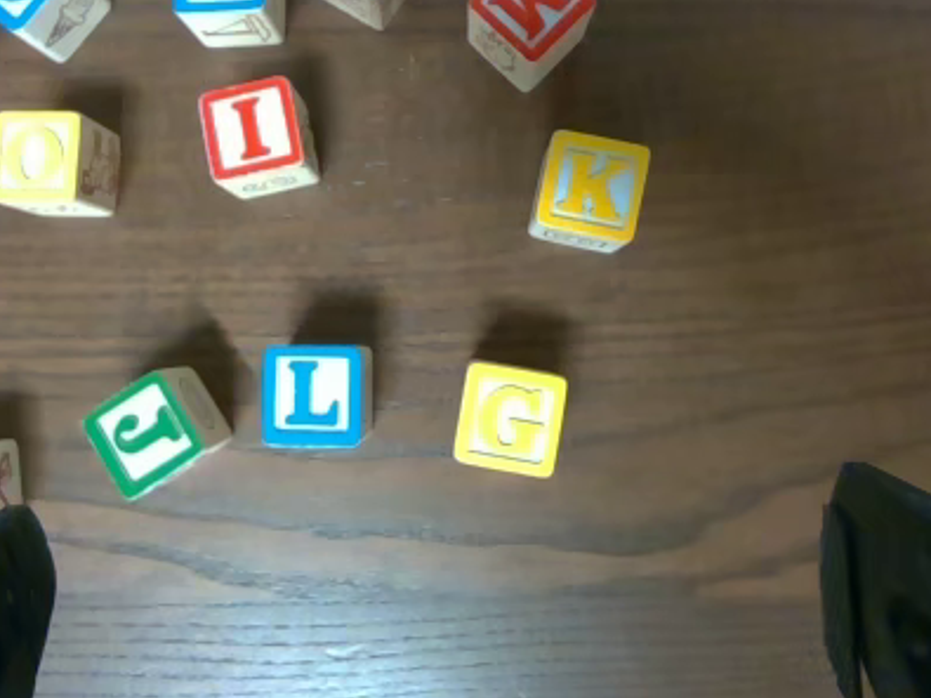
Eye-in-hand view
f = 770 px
### After rotating the image 360 degrees, is the yellow-framed cube at (53, 168) on the right or left of the yellow cube at (512, 397)? Answer in JSON.
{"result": "left"}

### After a left-right flip of the picture, where would the yellow-framed cube at (53, 168) sit relative to the yellow cube at (512, 397): right or left? Answer in JSON.
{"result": "right"}

### If this photo were flipped upside down, would the yellow cube at (512, 397) appear below the yellow-framed cube at (53, 168)? Answer in JSON.
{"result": "no"}

